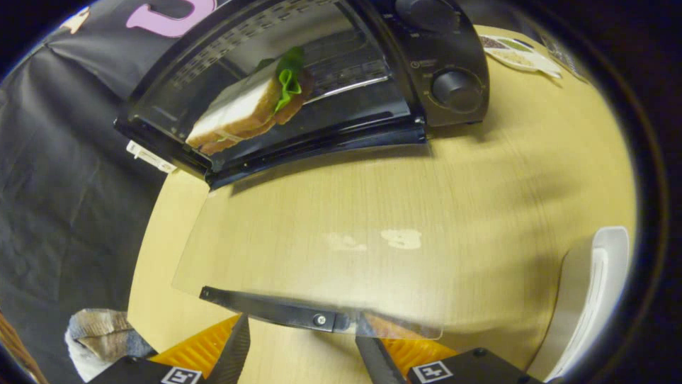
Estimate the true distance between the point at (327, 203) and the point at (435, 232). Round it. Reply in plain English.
It comes to 10 cm.

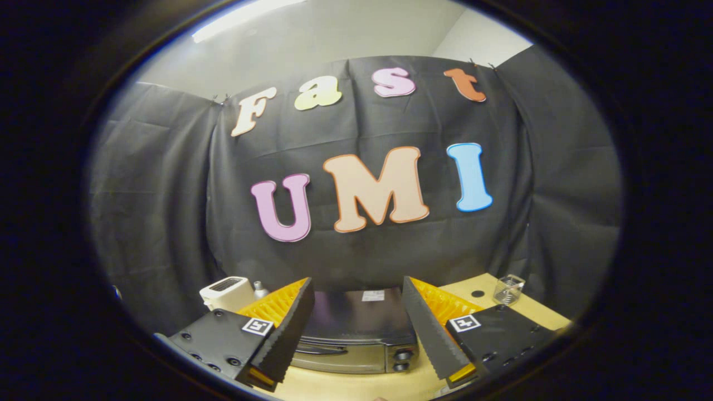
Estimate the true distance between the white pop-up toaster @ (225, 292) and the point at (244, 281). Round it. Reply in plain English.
It comes to 13 cm.

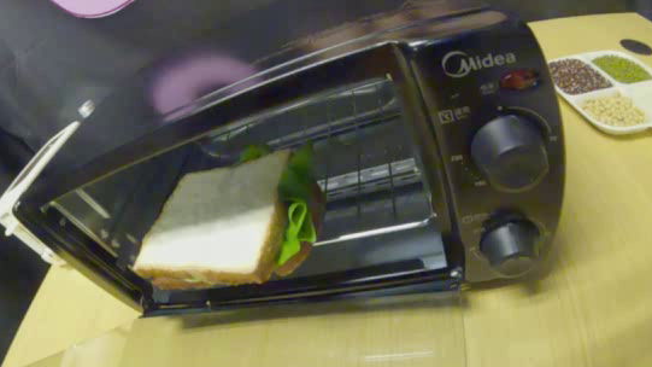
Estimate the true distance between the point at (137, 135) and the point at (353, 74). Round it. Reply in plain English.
It comes to 11 cm.

